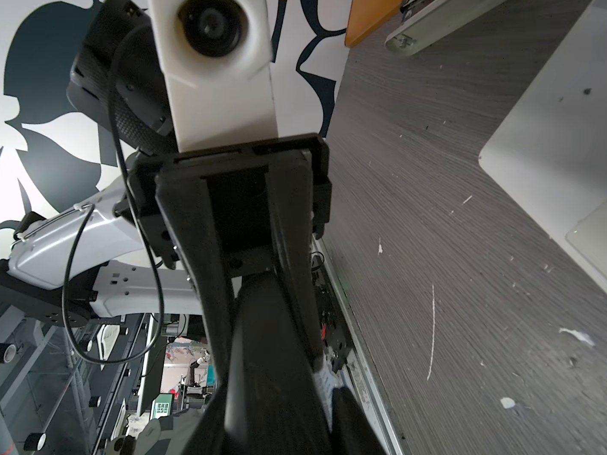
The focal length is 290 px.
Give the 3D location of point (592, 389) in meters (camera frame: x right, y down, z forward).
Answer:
(0.147, 0.077, 0.152)

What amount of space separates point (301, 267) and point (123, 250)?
0.27m

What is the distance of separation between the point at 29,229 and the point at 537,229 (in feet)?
1.56

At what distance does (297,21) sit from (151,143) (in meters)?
0.49

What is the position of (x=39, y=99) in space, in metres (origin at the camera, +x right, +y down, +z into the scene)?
(-0.505, -0.229, 0.528)

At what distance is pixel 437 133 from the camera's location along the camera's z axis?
291mm

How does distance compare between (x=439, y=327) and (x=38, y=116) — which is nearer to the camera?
(x=439, y=327)

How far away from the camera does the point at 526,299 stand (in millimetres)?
188

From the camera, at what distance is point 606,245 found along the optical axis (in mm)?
151

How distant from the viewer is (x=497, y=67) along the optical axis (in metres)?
0.24

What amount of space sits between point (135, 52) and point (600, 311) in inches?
11.06

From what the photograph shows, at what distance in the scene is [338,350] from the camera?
0.40m

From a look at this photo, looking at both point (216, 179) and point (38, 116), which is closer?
point (216, 179)

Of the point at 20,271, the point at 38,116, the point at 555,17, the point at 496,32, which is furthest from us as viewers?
the point at 38,116

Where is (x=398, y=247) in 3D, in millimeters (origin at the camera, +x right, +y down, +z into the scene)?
(105, 22, 324)

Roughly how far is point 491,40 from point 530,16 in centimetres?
3.0

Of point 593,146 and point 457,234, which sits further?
point 457,234

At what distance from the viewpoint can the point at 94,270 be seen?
36.3 cm

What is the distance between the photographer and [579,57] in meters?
0.18

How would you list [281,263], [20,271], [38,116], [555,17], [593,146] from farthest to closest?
[38,116] > [20,271] > [555,17] > [593,146] > [281,263]

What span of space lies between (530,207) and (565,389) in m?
0.10

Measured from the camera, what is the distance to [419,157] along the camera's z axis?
31.2 cm

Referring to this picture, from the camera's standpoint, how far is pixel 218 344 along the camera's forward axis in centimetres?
9.6
